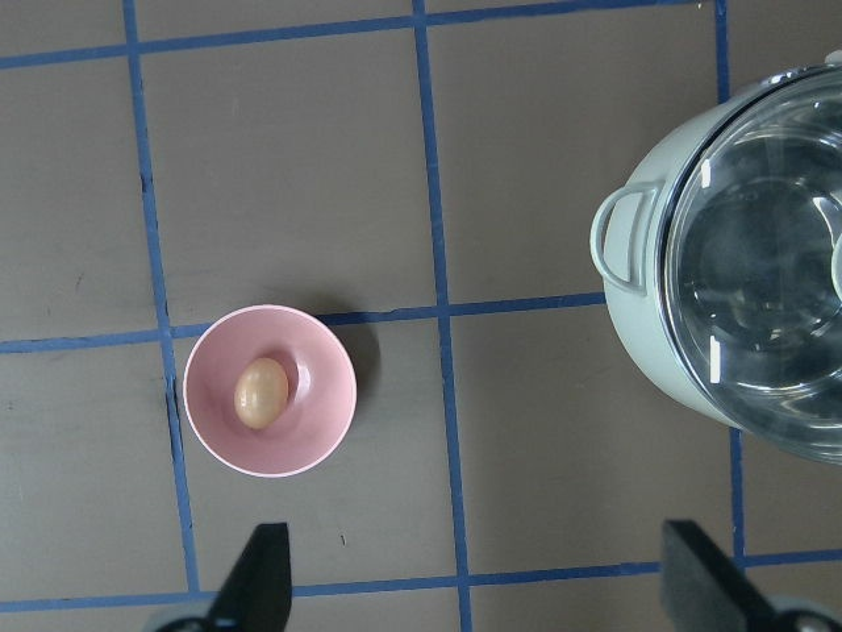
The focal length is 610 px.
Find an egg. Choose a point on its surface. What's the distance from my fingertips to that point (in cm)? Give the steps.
Where the fingertips would meet: pixel (471, 536), depth ≈ 16.0 cm
Egg: pixel (261, 393), depth ≈ 49.0 cm
Ahead = object depth − fingertip depth = 49.0 − 16.0 = 33.0 cm
Right of the fingertips ≈ -14.5 cm
Down from the fingertips ≈ 0.4 cm
Distance = √(ahead² + right² + down²) = √(33.0² + (-14.5)² + 0.4²) = 36.0 cm
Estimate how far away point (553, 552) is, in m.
0.530
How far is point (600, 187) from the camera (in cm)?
50.4
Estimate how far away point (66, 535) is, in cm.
54.3
